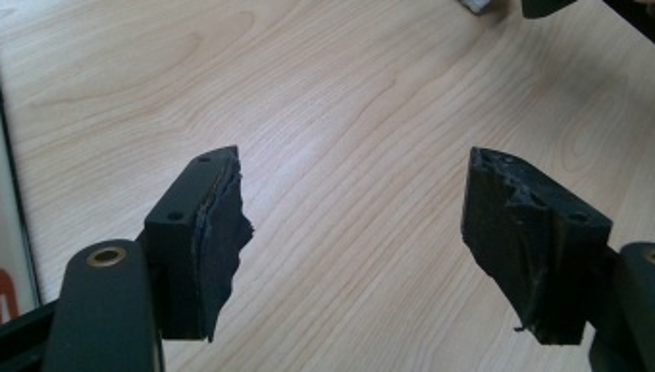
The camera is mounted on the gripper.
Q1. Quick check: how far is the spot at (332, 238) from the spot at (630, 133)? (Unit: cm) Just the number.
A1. 29.7

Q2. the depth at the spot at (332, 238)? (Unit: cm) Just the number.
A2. 21.4

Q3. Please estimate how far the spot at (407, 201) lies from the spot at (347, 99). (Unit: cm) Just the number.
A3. 7.4

